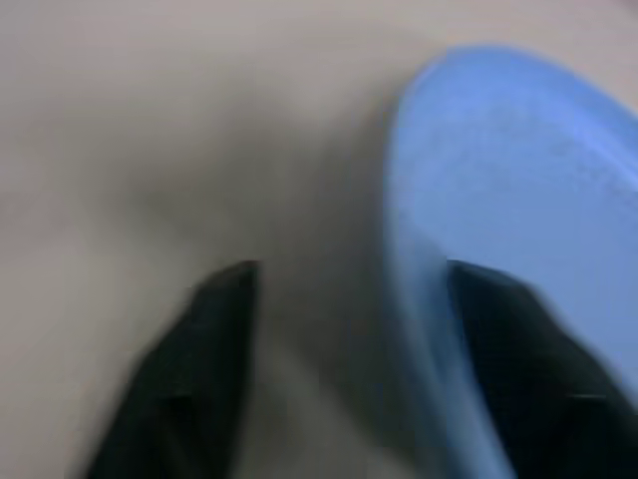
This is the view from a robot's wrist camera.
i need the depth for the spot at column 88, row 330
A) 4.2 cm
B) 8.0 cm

B) 8.0 cm

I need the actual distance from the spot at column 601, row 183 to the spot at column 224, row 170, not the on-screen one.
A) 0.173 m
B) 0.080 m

A) 0.173 m

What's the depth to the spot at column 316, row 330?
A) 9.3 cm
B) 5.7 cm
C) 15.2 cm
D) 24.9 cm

A) 9.3 cm

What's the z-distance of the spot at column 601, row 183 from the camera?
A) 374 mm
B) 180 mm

B) 180 mm

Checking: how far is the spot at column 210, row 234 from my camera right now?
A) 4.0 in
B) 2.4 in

A) 4.0 in

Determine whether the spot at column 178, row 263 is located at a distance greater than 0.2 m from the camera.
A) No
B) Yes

A) No

